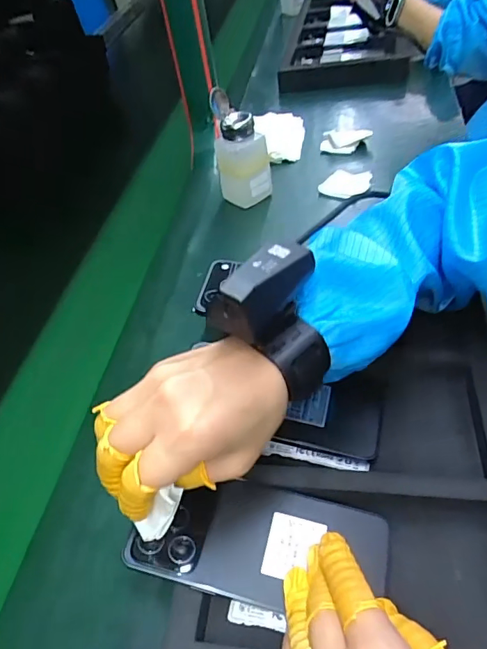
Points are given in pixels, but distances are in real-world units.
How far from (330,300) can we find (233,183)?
0.362 meters

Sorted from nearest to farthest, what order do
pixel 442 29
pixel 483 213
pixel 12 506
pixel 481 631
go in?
1. pixel 481 631
2. pixel 483 213
3. pixel 12 506
4. pixel 442 29

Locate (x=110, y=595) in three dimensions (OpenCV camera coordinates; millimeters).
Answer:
(-92, 188, 312)

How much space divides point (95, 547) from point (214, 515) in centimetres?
10.4

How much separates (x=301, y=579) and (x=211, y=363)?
0.447 ft

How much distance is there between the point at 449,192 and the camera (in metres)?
0.331

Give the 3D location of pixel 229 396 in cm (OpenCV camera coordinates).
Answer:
(-0.8, 3.9, 25.1)

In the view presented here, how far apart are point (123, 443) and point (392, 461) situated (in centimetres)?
18.8

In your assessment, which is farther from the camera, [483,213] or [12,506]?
[12,506]

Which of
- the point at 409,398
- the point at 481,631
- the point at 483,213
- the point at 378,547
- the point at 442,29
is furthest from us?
the point at 442,29

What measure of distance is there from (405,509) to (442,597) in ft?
0.184

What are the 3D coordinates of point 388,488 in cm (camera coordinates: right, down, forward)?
(9.6, 10.8, 30.7)

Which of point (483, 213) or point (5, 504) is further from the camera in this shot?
point (5, 504)

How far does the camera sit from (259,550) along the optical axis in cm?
28.7

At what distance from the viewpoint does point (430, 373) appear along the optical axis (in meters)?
0.377

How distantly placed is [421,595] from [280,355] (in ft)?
0.552

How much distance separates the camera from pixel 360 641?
0.198 meters

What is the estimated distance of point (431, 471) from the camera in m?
0.312

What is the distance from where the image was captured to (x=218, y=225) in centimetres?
62.4

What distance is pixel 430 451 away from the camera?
327mm

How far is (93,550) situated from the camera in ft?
1.097

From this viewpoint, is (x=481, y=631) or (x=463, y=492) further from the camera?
(x=463, y=492)

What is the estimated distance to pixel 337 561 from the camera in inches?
9.71
